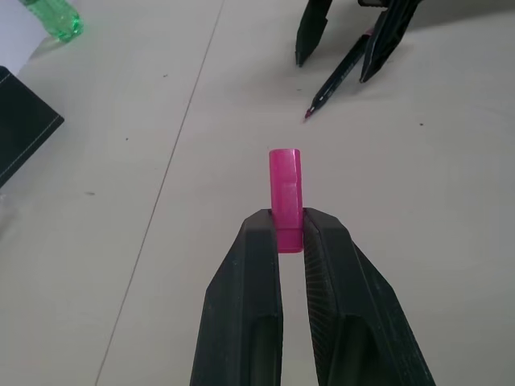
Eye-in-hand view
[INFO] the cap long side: 32 millimetres.
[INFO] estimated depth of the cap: 97 millimetres.
